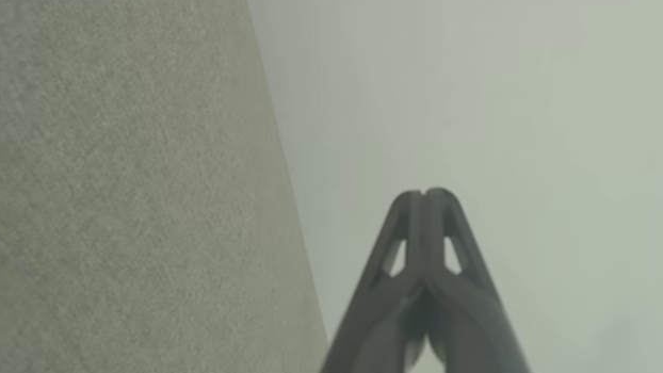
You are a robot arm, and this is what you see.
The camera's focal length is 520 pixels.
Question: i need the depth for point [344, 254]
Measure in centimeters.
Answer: 82.5 centimeters from the camera.

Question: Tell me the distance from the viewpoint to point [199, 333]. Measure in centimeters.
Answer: 28.5 centimeters from the camera.

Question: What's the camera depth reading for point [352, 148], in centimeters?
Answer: Its depth is about 70.2 centimeters.

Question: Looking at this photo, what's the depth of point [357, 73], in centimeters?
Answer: 63.3 centimeters from the camera.

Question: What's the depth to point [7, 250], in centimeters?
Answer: Somewhere near 18.0 centimeters.

